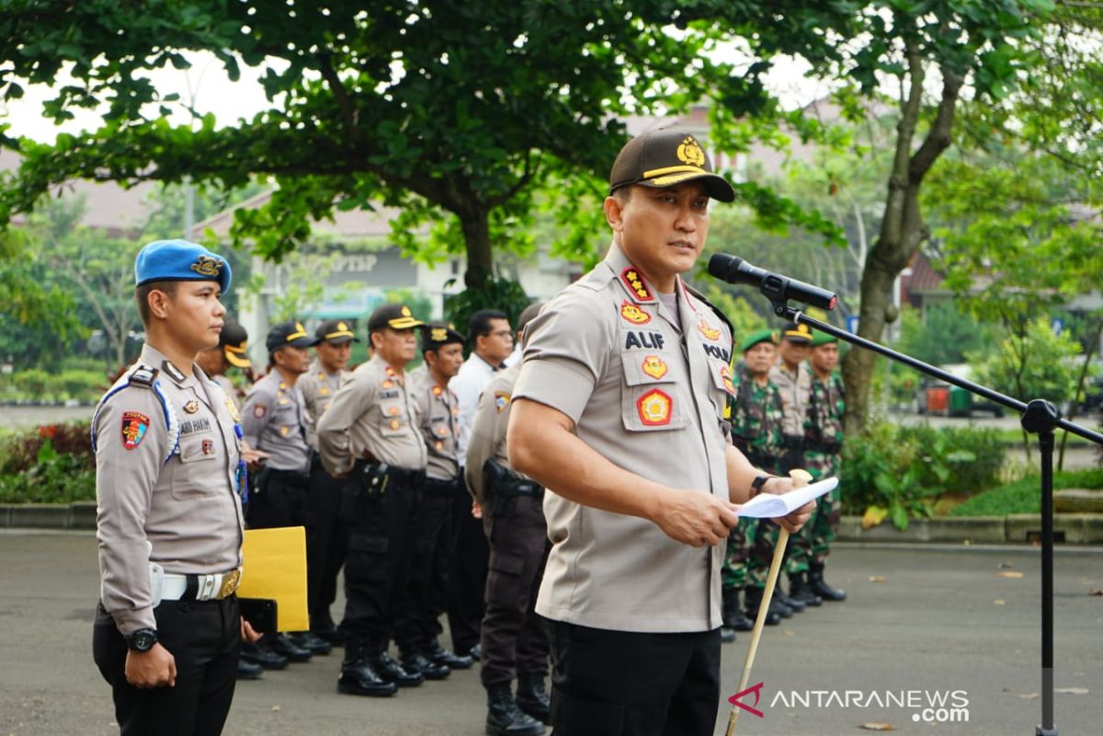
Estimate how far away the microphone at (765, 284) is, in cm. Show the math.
Edge pixels: (708, 261), (834, 308)
Actual size across the view ≈ 35.5 cm
Size in the image = √((834 - 708)² + (308 - 261)²) = 134 px
Focal length ≈ 1340 px
Distance = focal length × actual size / size in the image = 1340 × 35.5 / 134 = 355.0 cm
